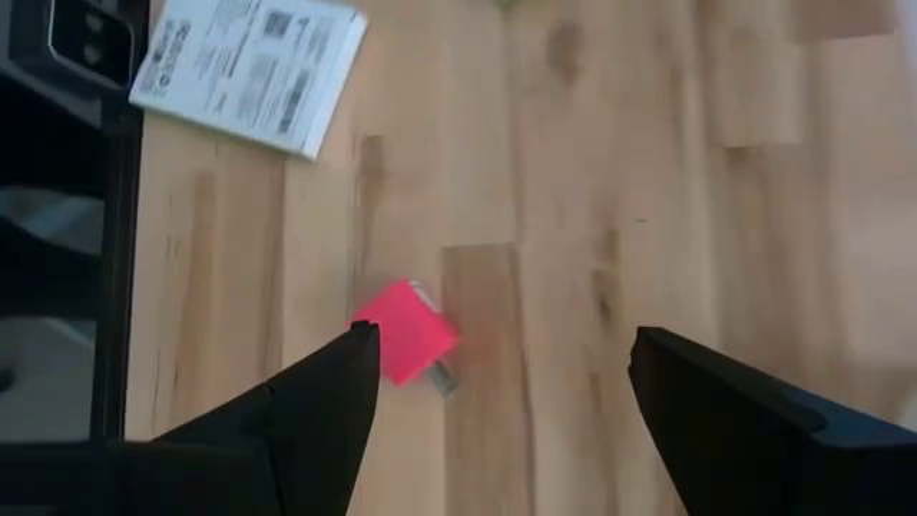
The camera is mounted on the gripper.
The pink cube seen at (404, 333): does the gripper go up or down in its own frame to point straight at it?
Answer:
Go down.
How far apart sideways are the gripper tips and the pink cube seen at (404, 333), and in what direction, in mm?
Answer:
From here, 38 millimeters to the left.
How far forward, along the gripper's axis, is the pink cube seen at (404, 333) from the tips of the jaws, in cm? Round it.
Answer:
Still 8 centimeters.
